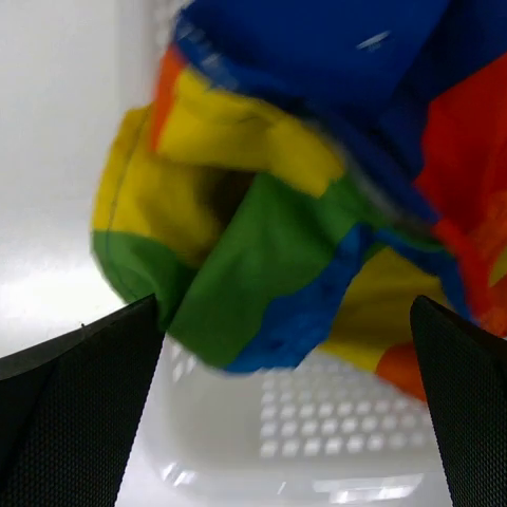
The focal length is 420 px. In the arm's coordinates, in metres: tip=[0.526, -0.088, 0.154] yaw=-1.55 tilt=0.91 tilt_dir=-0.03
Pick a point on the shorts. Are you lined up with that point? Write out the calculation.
Shorts: at (359, 158)
Where the gripper would land, going straight down: (278, 286)
Offset right in the image ≈ 0.028 m
Offset up in the image ≈ 0.054 m
Image right, in the arm's axes = (cos(yaw), sin(yaw)) = (cos(-1.55), sin(-1.55)) = (0.021, -1.000)
Image up, in the arm's axes = (-sin(yaw), cos(yaw)) = (1.000, 0.021)
Move = offset right × image right + offset up × image up = 0.028 × (0.021, -1.000) + 0.054 × (1.000, 0.021) = (0.055, -0.027) m
Goal = tip + move = (0.526, -0.088) + (0.055, -0.027) = (0.581, -0.115) m
Distance to move = √(0.055² + (-0.027)²) = 0.061 m
Lined up (within 0.02 m)? 0.061 ≥ 0.02, so no
